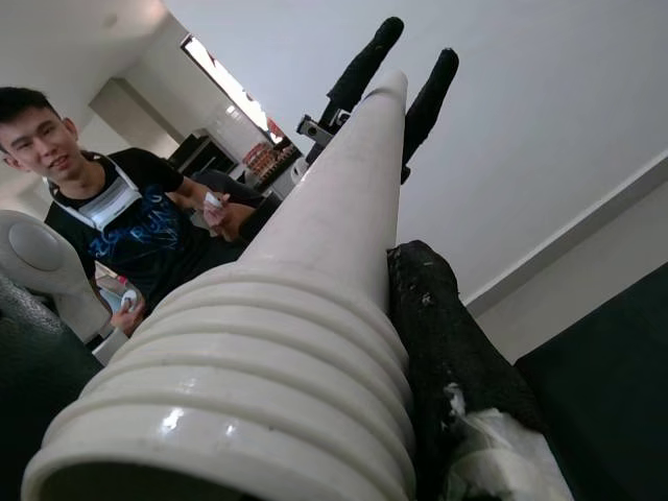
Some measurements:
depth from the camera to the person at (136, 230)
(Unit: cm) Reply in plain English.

The person at (136, 230) has a depth from the camera of 115 centimetres.

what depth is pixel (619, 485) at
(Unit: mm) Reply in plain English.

In this image, the depth of pixel (619, 485) is roughly 191 millimetres.

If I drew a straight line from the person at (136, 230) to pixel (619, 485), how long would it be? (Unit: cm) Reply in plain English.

The Euclidean distance from the person at (136, 230) to pixel (619, 485) measures 118 centimetres.

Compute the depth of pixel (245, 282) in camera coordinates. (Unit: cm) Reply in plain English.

The distance between the lens and pixel (245, 282) is 8 centimetres.

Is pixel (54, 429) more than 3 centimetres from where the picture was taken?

yes

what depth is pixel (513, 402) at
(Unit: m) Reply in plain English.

The range from the camera to pixel (513, 402) is 0.07 metres.

